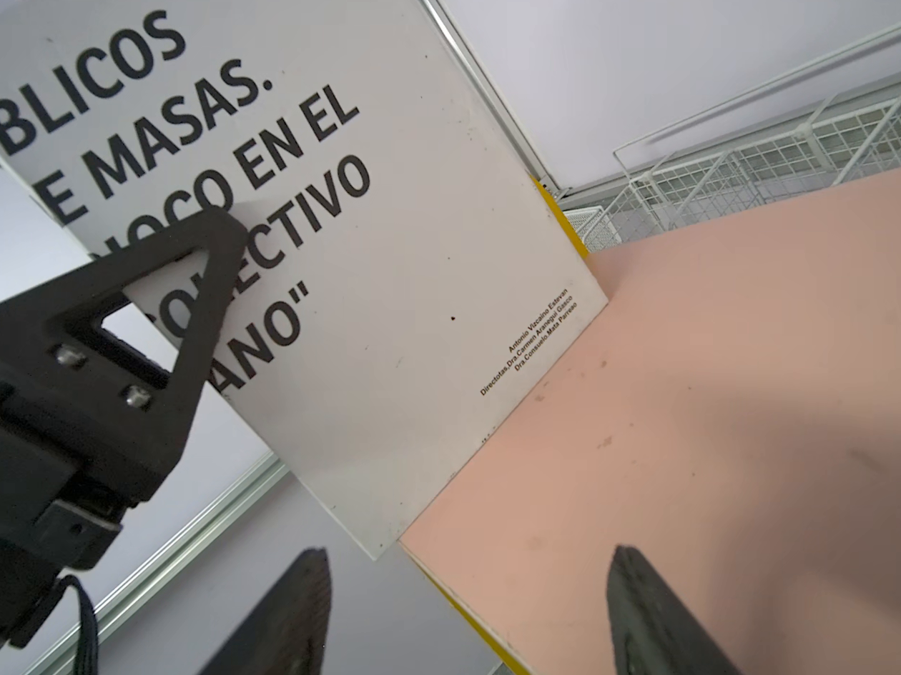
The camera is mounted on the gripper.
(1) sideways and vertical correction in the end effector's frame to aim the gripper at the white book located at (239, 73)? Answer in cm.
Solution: Left 8.1 centimeters, then up 7.8 centimeters
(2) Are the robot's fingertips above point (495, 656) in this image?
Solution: Yes
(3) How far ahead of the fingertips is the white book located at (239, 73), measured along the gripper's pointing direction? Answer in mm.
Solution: 132 millimeters
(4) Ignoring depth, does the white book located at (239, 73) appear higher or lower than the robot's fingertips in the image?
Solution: Higher
